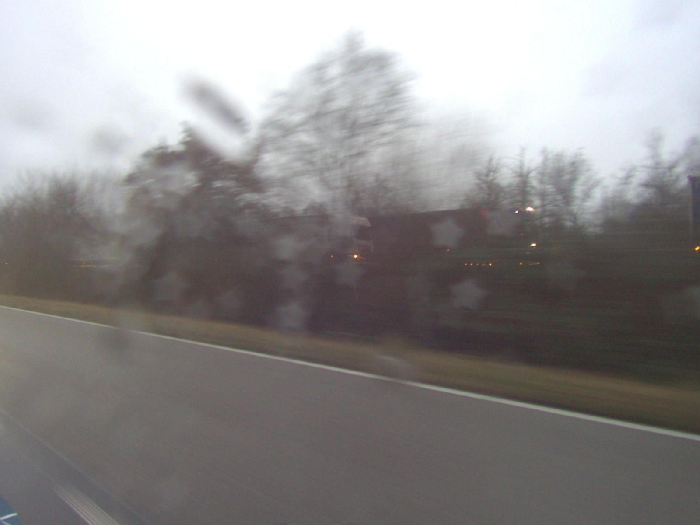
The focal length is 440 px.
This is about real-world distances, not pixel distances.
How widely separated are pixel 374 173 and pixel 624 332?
8.82 m

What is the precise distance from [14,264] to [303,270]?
32.1 meters

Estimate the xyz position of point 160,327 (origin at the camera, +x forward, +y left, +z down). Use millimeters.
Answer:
(10608, 4730, 1592)

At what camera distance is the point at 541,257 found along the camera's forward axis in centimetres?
979

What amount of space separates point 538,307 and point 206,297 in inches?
454

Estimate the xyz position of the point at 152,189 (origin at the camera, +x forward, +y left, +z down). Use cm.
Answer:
(2249, 1049, -376)

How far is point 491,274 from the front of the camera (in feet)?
35.1

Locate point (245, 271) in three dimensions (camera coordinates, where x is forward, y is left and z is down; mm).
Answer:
(16423, 4011, 331)

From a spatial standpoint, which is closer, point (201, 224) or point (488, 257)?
point (488, 257)

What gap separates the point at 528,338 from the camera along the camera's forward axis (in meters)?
8.08

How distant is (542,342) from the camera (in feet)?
28.1

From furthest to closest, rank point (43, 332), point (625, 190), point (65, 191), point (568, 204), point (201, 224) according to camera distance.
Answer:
point (65, 191) > point (625, 190) > point (201, 224) > point (568, 204) > point (43, 332)

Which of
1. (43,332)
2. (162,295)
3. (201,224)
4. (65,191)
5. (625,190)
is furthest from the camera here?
(65,191)

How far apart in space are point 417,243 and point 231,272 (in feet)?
25.2

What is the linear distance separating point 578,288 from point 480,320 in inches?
88.0

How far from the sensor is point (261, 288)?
14.1 meters

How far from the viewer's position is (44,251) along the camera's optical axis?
31919 mm

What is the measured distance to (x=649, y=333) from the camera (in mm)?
7507

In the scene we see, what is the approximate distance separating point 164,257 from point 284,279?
7.93 meters

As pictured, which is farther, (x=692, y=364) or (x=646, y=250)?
(x=646, y=250)

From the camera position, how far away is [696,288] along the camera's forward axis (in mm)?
8419

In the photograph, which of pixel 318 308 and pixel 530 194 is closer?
pixel 530 194

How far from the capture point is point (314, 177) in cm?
1824
